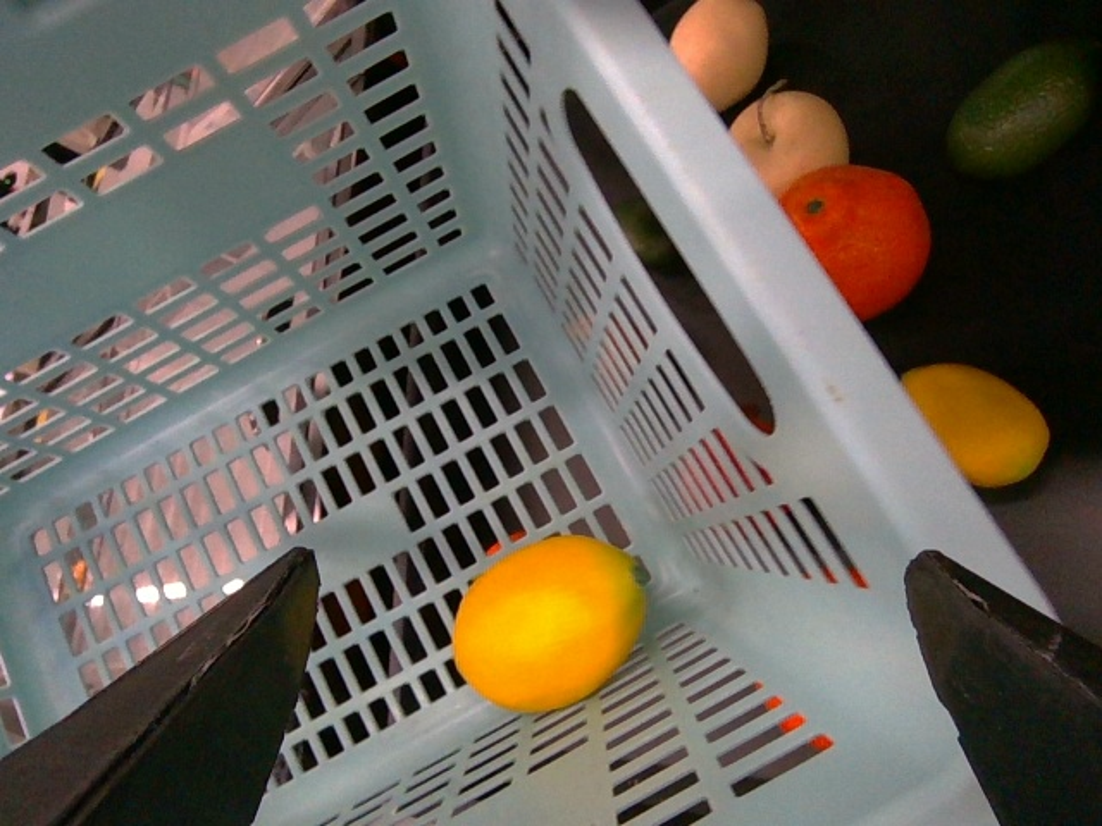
What width must the gripper clear to close on the lemon?
=> roughly 8.3 centimeters
